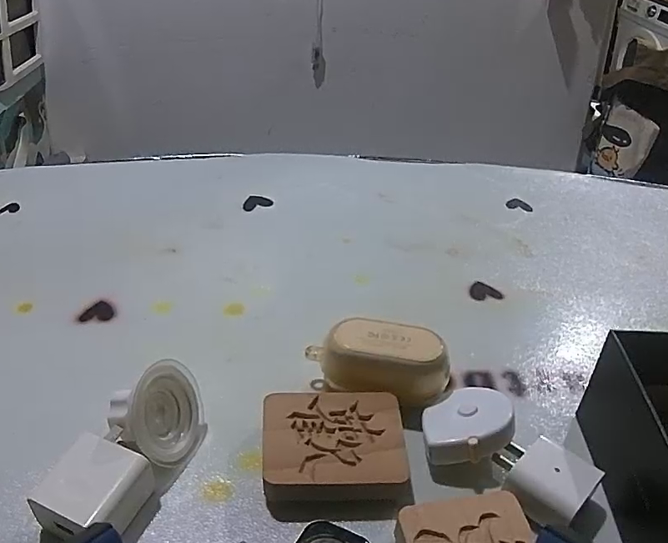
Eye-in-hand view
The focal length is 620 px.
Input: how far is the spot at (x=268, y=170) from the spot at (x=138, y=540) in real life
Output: Just about 43.2 centimetres.
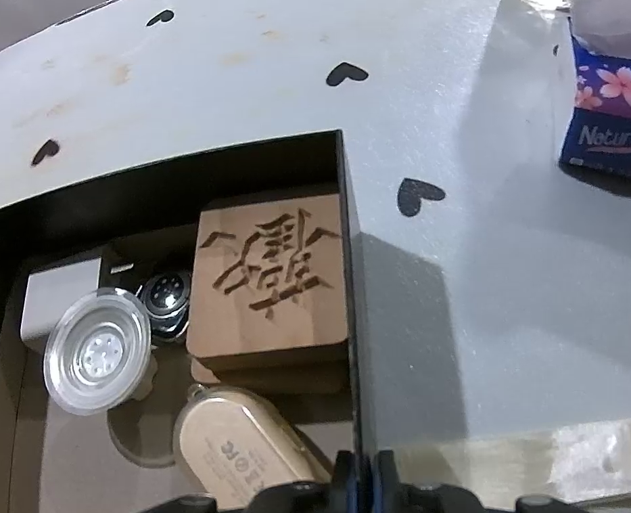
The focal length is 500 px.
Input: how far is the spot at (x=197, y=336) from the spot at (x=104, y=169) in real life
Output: Just about 19.0 centimetres.
